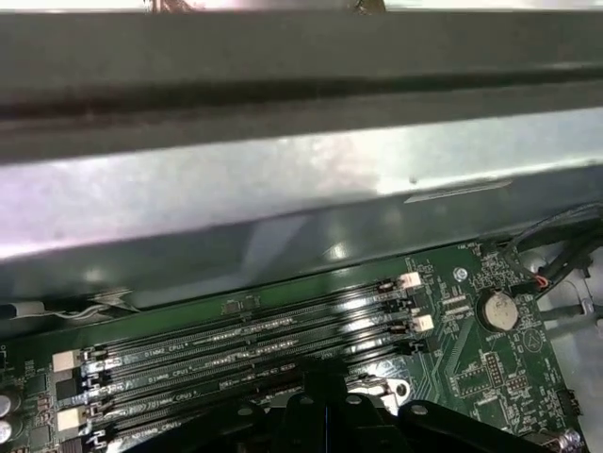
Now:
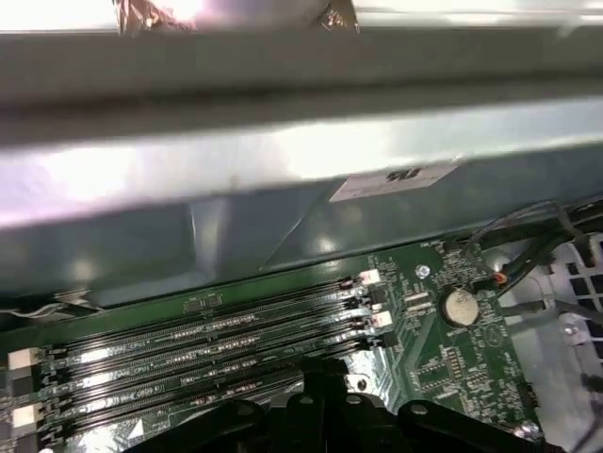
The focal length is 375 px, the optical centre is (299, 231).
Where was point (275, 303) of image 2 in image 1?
[313, 306]
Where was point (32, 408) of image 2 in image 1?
[76, 411]
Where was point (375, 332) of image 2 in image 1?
[415, 336]
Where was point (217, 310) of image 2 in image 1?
[255, 313]
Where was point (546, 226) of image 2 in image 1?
[584, 229]
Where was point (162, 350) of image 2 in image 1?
[201, 353]
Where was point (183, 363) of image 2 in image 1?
[221, 367]
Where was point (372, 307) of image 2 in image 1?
[411, 310]
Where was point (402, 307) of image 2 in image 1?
[441, 310]
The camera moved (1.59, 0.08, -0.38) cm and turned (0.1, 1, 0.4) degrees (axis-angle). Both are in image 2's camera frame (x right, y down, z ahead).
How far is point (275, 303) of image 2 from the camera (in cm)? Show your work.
Match in image 1: (313, 306)
Lens distortion: small
Corrected for the turn = (313, 306) rotated by (-0.1, -1, -0.4) degrees = (307, 307)
Shift in x = 307 − 275 = 32 px
Pixels from centre = 307 − 299 = 8 px
Depth = (focal length × move right − pixels from centre × move ahead) ÷ shift = (375 × 1.59 − 8 × (-0.38)) ÷ 32 = (596.25 − (-3.04)) ÷ 32 = 599.29 ÷ 32 = 18.7 cm
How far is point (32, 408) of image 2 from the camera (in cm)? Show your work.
Match in image 1: (76, 411)
Lens distortion: small
Corrected for the turn = (76, 411) rotated by (-0.1, -1, -0.4) degrees = (68, 415)
Shift in x = 68 − 32 = 36 px
Pixels from centre = 68 − 299 = -231 px
Depth = (focal length × move right − pixels from centre × move ahead) ÷ shift = (375 × 1.59 − (-231) × (-0.38)) ÷ 36 = (596.25 − 87.78) ÷ 36 = 508.47 ÷ 36 = 14.1 cm
